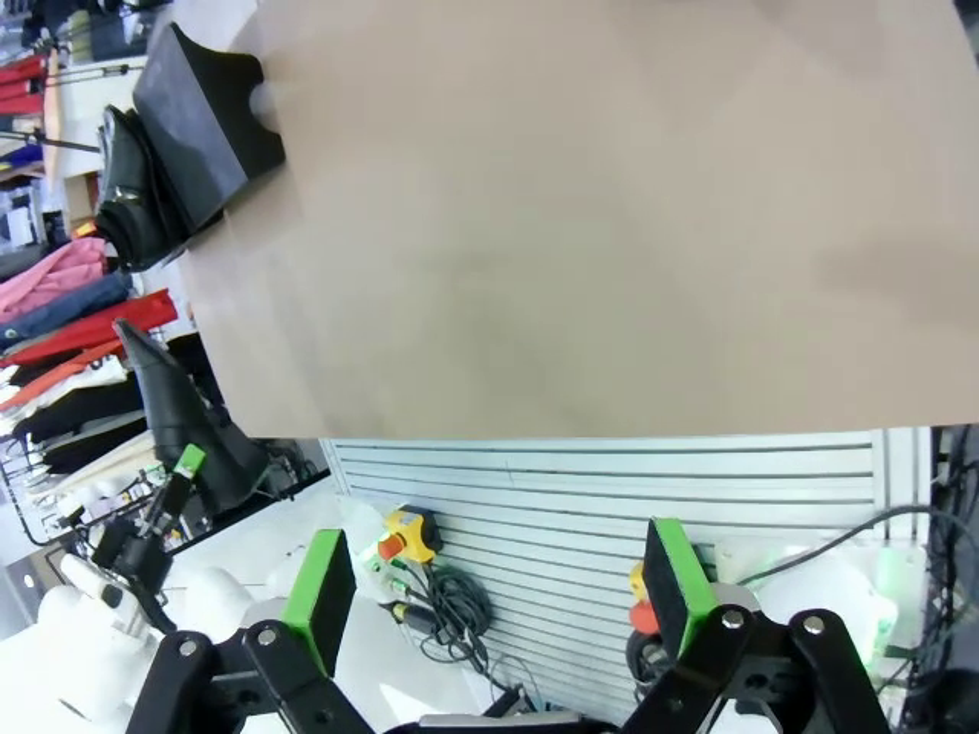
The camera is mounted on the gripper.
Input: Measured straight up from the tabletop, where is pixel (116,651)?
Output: Its height is 40.9 centimetres.
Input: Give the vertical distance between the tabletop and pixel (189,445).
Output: It's 21.4 centimetres up.
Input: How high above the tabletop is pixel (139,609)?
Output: Its height is 35.7 centimetres.
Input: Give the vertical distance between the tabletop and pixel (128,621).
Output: It's 37.6 centimetres up.
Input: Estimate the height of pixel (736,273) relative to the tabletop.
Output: It's 0.0 centimetres up.
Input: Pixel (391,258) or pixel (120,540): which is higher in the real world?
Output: Pixel (120,540) is higher.
